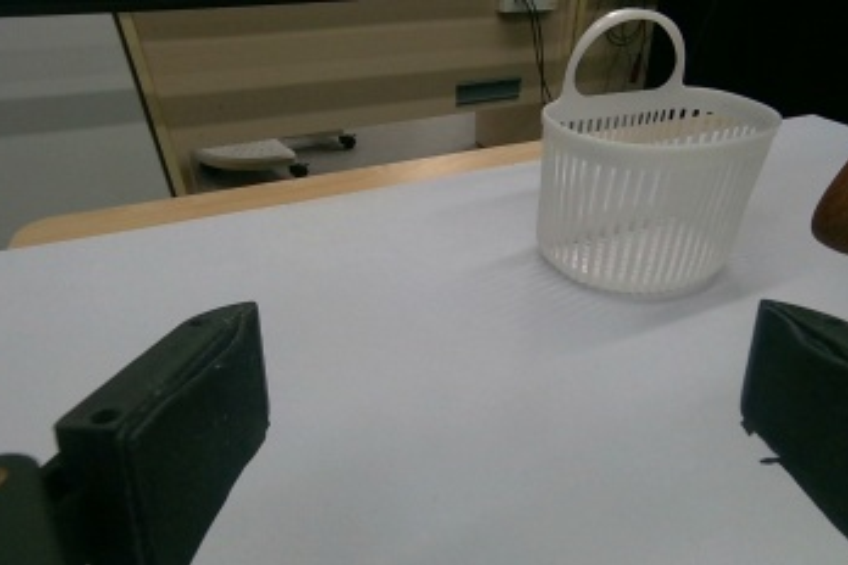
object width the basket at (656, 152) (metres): 0.121
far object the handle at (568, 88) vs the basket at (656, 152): handle
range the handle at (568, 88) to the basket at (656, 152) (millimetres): 82
